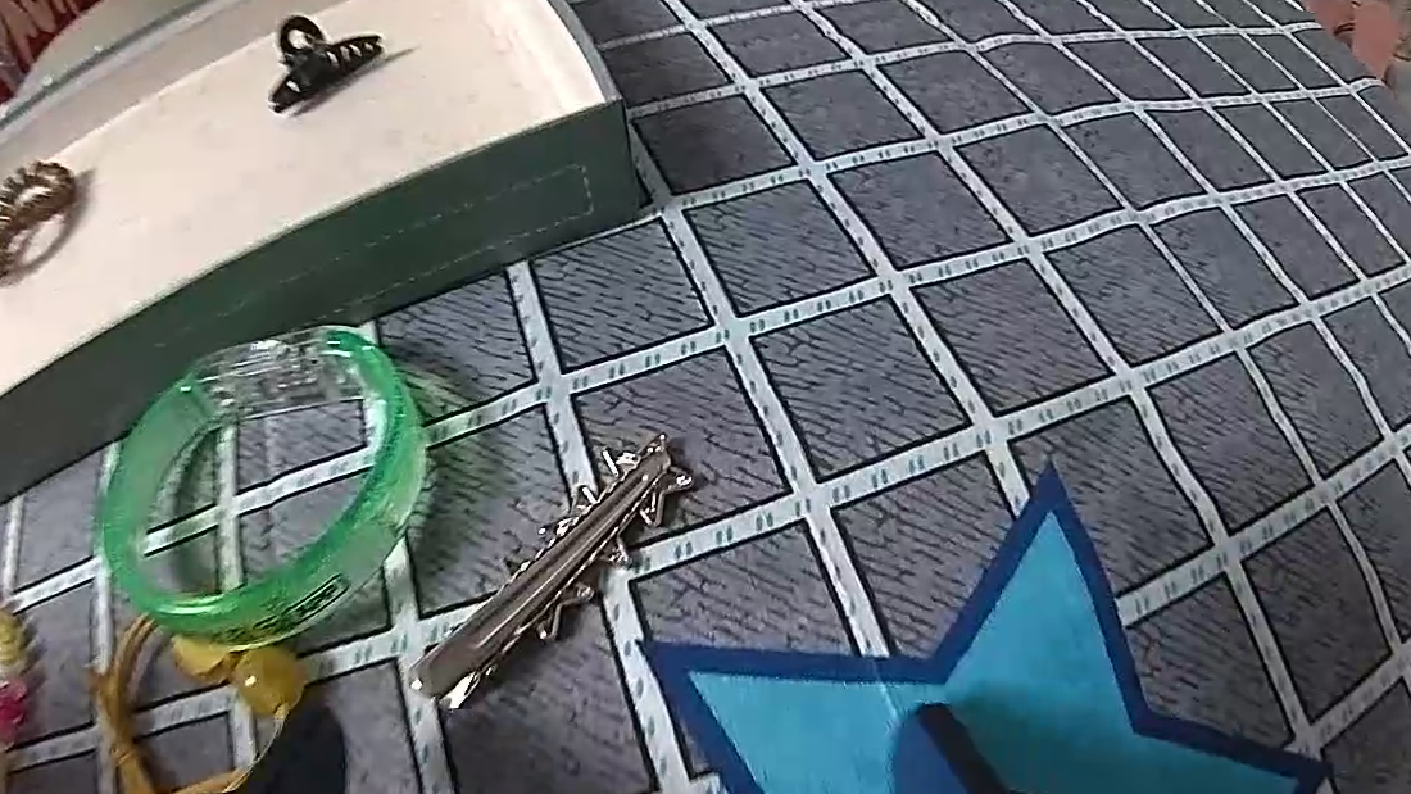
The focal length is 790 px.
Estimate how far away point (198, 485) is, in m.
0.168
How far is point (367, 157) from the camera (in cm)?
21.1
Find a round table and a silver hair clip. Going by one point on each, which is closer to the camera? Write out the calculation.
Round table: at (1149, 211), depth ≈ 16.6 cm
Silver hair clip: at (556, 576), depth ≈ 14.2 cm
Compare the depths: 14.2 < 16.6
Closer: silver hair clip
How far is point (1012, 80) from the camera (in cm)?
19.5
